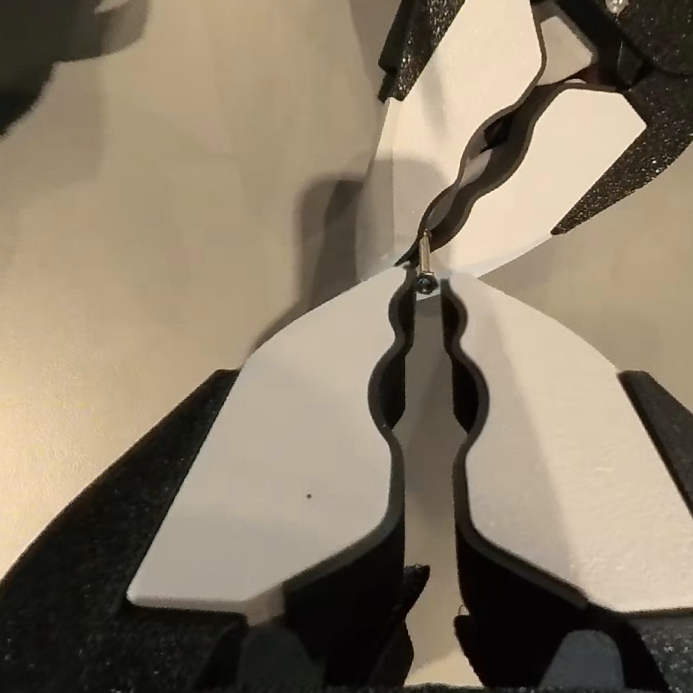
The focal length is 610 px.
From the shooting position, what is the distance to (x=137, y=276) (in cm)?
21.0

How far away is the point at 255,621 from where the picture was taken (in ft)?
0.211

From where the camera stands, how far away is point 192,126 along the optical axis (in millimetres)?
215

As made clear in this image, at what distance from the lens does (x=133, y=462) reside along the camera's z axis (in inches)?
3.29

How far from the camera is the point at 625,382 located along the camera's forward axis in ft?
0.286

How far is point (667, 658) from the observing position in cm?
5.5

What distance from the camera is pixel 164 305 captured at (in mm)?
211

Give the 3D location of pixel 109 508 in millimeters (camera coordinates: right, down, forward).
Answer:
(-27, 19, 78)

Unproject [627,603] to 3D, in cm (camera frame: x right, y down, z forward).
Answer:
(2.9, 2.6, 6.0)

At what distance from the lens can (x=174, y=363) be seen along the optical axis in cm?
21.2

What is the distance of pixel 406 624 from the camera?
9.00 inches

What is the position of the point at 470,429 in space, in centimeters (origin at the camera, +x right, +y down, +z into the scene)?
(2.2, 1.4, 10.3)

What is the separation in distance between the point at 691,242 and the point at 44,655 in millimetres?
300

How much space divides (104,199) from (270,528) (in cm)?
16.6
